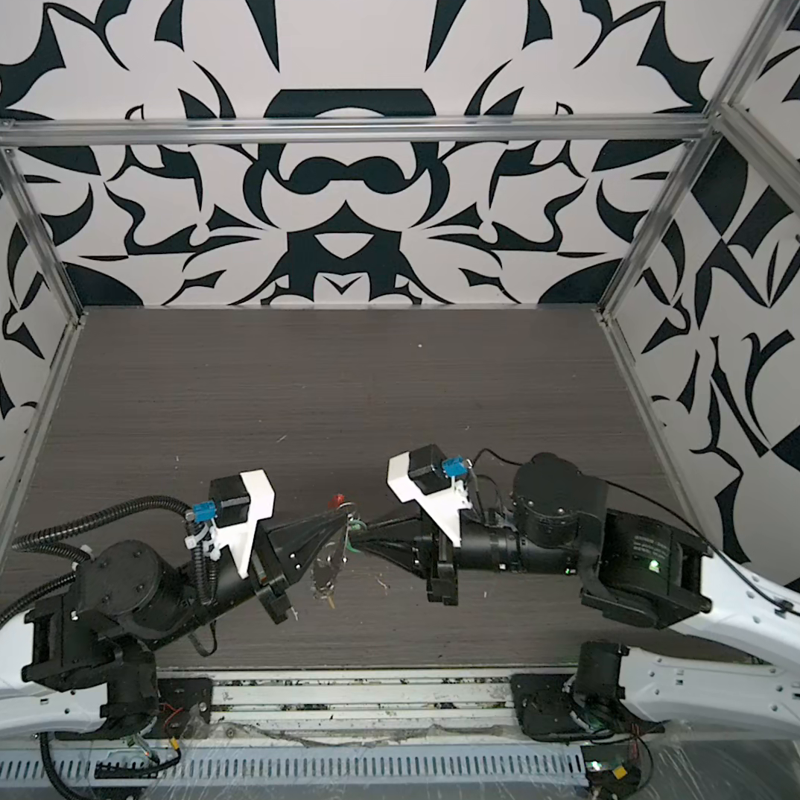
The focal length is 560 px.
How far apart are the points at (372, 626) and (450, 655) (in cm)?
11.5
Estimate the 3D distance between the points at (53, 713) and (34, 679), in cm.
17.8
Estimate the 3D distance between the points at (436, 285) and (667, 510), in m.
0.808
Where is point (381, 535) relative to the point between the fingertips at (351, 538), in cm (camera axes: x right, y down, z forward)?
2.6, -1.0, -2.5
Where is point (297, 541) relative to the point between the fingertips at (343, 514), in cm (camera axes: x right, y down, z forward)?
-4.3, 1.7, -3.1
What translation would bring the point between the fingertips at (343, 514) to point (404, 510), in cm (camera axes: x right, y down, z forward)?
5.8, -0.5, -0.4
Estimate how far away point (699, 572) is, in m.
0.451
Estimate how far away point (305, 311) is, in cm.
127.3
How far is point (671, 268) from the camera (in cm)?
107.2
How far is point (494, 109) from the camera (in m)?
0.953
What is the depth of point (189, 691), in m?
0.759
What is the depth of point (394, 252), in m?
1.174
